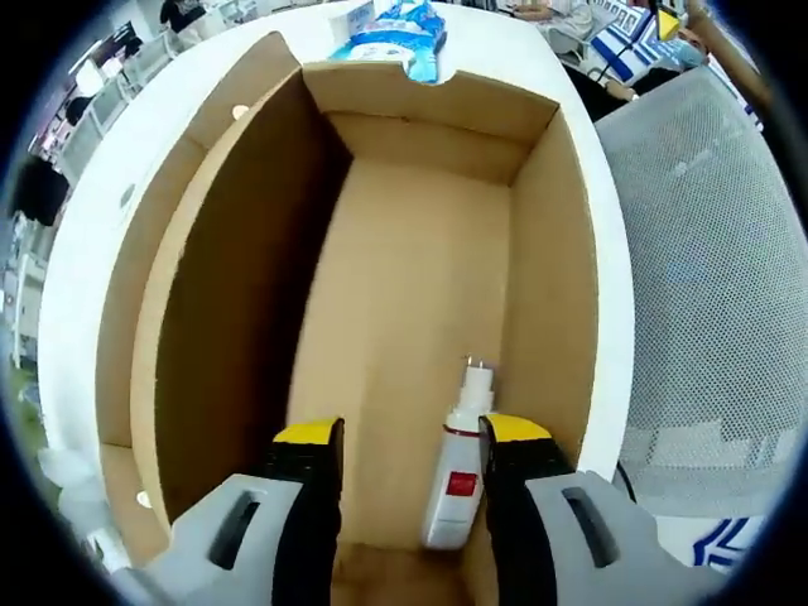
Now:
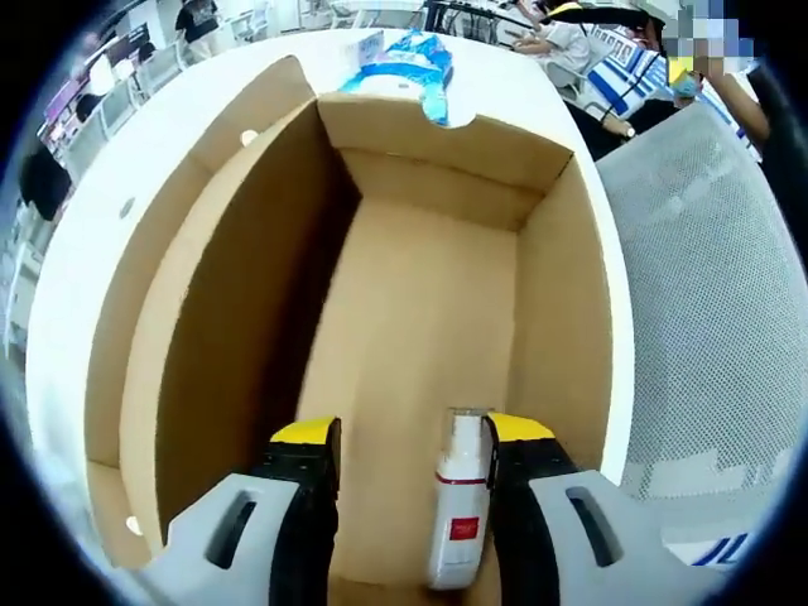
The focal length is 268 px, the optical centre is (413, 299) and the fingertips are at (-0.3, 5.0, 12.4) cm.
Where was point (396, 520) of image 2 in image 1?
[395, 479]
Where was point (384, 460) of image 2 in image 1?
[384, 419]
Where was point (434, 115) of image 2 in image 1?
[424, 77]
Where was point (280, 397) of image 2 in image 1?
[277, 359]
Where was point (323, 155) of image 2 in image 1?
[312, 121]
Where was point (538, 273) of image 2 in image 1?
[529, 223]
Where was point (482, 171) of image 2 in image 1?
[469, 125]
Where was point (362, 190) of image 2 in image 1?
[353, 151]
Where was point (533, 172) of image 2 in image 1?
[519, 124]
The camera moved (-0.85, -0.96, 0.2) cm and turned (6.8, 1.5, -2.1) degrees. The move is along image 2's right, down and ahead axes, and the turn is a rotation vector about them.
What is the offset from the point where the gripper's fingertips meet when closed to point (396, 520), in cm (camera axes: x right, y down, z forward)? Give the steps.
Match in image 1: (395, 479)
Lens distortion: large, but it has little effect on this depth
Without the rotation = (395, 479) rotated by (-6.8, -1.5, 2.1) degrees = (378, 529)
Disparity in x = 378 - 396 = -18 px
Pixels from centre = 378 - 413 = -35 px
Depth = (focal length * move right - pixels from centre * move ahead) / disparity = (268 * (-0.85) - (-35) * 0.2) / (-18) = (-227.8 - (-7)) / (-18) = -220.8 / (-18) = 12.3 cm
Right of the camera ~ -1.1 cm
Down from the camera ~ 13.6 cm
From the fingertips = (right, down, depth) - fingertips = (-1.1, 13.6, 12.3) - (-0.3, 5.0, 12.4) = (-0.8, 8.6, -0.1) cm
Between the fingers? no
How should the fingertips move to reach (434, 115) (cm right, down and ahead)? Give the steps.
Match in image 1: (424, 77)
Lens distortion: too large to triangulate
Depth ~ 20.9 cm
Right of the camera ~ 2.0 cm
Down from the camera ~ -17.5 cm
From the fingertips = (right, down, depth) - fingertips = (2.0, -17.5, 20.9) - (-0.3, 5.0, 12.4) = (2.3, -22.5, 8.5) cm
Between the fingers? no
